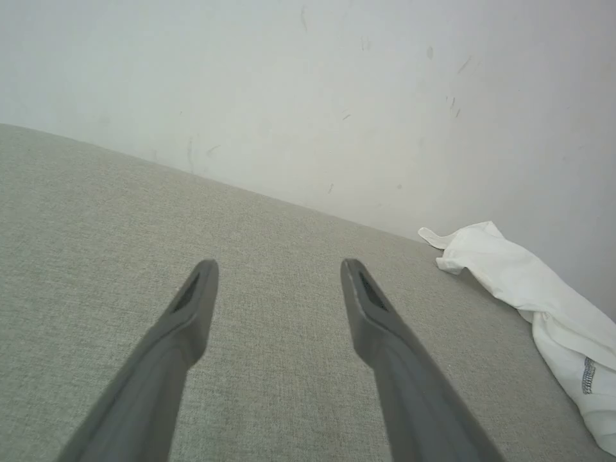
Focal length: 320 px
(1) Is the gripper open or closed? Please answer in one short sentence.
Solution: The gripper is open.
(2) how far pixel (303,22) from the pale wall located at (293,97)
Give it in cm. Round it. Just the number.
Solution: 10
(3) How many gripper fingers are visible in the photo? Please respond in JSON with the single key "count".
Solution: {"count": 2}
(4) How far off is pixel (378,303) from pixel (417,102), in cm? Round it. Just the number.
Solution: 52
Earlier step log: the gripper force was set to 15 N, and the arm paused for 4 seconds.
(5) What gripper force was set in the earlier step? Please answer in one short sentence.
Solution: The gripper force was set to 15 N.
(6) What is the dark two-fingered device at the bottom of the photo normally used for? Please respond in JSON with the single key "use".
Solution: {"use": "grasping and holding objects"}
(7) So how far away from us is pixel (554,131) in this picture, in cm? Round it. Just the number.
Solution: 57
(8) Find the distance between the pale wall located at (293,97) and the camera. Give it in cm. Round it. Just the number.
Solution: 50
